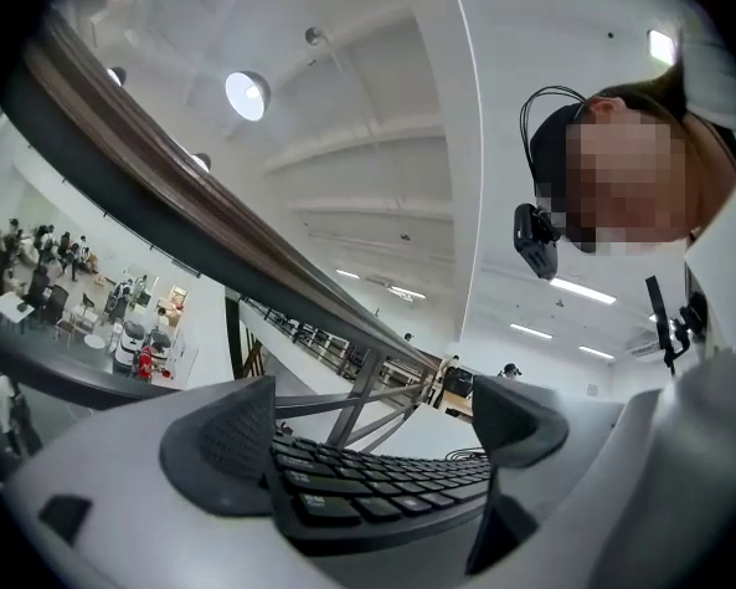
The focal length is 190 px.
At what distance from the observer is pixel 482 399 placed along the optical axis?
0.229ft

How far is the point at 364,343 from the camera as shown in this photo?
1.390ft

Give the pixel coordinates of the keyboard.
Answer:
(377,487)

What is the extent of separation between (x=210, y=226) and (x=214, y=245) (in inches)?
0.64

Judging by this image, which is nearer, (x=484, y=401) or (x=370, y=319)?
(x=484, y=401)

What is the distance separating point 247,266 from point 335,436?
50.1 cm

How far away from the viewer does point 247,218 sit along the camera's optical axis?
0.487 feet

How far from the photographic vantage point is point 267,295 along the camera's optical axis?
0.645ft

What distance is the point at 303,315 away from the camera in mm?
251

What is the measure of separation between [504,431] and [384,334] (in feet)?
1.363

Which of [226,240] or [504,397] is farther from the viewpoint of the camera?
[226,240]

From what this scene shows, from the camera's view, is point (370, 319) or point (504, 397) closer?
point (504, 397)

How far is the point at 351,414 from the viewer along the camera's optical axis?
456 mm

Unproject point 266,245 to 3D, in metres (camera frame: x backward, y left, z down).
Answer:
(-0.171, 0.101, -0.048)

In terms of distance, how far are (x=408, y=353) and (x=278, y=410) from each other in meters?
0.545

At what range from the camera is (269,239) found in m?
0.172

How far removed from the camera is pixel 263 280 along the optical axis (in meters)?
0.184

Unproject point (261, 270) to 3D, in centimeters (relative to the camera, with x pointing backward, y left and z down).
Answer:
(-17.6, 10.8, -2.4)
